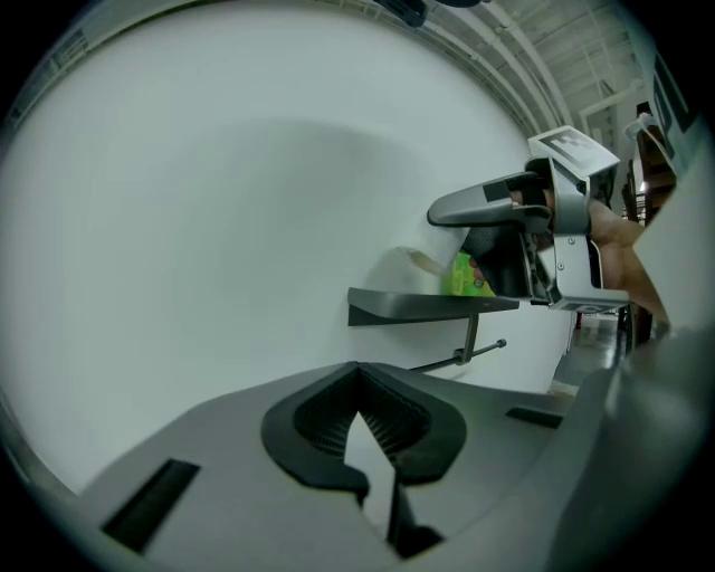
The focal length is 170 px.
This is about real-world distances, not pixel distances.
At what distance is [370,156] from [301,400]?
29.9cm

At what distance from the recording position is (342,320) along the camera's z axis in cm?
21.5

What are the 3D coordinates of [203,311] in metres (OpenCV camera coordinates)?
(-0.174, 0.031, 0.151)

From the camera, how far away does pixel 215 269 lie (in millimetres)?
156

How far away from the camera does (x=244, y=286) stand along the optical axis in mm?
170

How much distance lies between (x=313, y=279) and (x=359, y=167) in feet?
0.579

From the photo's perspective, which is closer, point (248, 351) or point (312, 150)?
point (248, 351)

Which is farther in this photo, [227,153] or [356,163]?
[356,163]

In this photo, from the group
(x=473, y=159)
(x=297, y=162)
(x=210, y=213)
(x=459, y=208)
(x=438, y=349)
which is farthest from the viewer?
(x=473, y=159)

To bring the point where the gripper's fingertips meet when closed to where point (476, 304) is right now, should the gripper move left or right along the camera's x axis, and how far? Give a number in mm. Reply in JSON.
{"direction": "right", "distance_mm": 128}

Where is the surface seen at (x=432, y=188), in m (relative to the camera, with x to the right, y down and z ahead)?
(0.139, -0.176, 0.271)

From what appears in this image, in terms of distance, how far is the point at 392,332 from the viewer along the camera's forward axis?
0.242m

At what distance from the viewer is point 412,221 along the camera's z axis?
252 mm

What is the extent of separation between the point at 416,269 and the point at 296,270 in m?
0.174

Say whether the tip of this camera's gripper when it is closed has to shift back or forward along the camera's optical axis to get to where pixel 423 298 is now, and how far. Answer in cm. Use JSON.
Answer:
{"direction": "forward", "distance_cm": 2.7}

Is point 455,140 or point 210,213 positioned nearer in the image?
point 210,213

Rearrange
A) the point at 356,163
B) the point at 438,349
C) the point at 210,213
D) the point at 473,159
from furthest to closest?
1. the point at 473,159
2. the point at 438,349
3. the point at 356,163
4. the point at 210,213

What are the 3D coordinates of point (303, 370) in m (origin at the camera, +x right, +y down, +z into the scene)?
(-0.069, 0.111, 0.197)

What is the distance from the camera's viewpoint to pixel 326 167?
201 mm

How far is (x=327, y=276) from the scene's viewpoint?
0.680ft

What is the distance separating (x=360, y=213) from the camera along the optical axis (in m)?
0.220

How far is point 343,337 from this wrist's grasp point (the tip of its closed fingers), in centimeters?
11.0

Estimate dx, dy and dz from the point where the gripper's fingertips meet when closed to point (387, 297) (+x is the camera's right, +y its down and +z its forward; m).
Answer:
(0.016, -0.042, 0.024)

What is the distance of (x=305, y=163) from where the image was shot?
0.623ft

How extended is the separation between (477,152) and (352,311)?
556mm

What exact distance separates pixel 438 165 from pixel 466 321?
0.321 metres

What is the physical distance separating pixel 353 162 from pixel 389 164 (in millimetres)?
63
